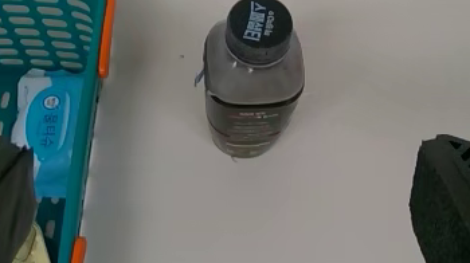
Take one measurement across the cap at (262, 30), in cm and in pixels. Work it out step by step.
Physical size ≈ 3.9 cm
Opposite edges: (226, 30), (292, 30)
Size in the image = 292 - 226 = 66 px
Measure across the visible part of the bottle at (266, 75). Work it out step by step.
Physical size ≈ 6.5 cm
Opposite edges: (204, 79), (304, 73)
Size in the image = √((304 - 204)² + (79 - 73)²) = 100 px
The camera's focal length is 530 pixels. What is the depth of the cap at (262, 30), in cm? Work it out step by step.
Depth = focal length × physical size / size in the image = 530 × 3.9 / 66 = 31.3 cm
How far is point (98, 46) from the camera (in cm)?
40.9
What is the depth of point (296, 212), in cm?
43.4
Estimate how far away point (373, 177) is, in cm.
45.2
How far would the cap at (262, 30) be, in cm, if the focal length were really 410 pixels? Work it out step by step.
Depth = focal length × physical size / size in the image = 410 × 3.9 / 66 = 24.2 cm
